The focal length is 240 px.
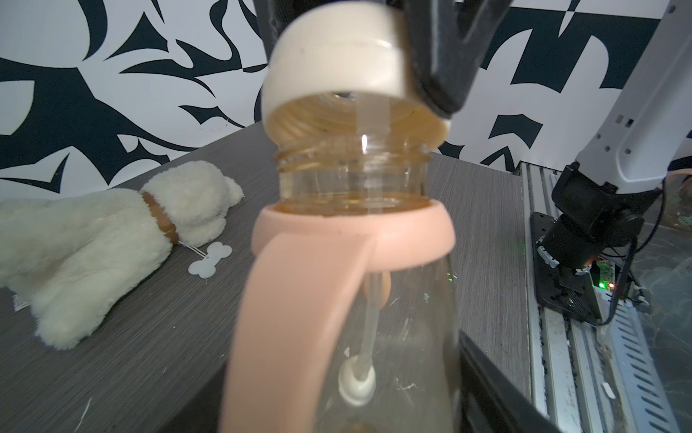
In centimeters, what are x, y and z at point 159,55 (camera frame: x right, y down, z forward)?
(-40.2, -29.5, 50.0)

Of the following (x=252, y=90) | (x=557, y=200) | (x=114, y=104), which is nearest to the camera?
(x=557, y=200)

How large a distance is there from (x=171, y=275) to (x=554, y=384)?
18.69 inches

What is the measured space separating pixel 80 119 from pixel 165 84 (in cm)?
16.2

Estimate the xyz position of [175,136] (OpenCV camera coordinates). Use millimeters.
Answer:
(-417, -157, 567)

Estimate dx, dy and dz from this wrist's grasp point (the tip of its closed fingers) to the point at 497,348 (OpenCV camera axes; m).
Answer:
(0.170, 0.104, 0.189)

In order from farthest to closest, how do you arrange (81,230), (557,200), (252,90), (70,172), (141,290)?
(252,90)
(70,172)
(557,200)
(141,290)
(81,230)

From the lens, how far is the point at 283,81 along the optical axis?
0.062m

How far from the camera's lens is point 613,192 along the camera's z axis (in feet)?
0.879

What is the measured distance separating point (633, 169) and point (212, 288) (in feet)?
1.623

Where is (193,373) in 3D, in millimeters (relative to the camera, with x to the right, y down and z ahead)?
(-161, 157, 244)

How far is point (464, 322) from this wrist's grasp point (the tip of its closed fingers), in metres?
0.265

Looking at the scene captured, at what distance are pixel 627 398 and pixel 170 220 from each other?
1.789ft

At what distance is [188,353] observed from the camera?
257 mm

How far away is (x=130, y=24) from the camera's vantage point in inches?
17.63

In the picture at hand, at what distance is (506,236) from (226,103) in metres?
0.731

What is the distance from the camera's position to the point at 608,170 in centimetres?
26.5

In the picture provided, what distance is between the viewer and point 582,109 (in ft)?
1.709

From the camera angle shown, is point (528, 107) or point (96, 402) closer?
point (96, 402)

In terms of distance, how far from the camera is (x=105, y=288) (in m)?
0.261

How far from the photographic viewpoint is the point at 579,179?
29.8cm

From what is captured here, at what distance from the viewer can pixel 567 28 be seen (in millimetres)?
471

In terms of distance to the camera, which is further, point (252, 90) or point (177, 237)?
point (252, 90)

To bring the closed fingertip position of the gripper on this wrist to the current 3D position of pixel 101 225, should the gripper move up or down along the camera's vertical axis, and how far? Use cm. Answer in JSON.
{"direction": "up", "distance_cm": 3.3}

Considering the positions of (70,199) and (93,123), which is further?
(93,123)

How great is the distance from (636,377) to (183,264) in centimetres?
56.4

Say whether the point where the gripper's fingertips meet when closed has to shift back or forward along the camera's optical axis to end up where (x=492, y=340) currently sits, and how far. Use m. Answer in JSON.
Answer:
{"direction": "forward", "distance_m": 0.194}
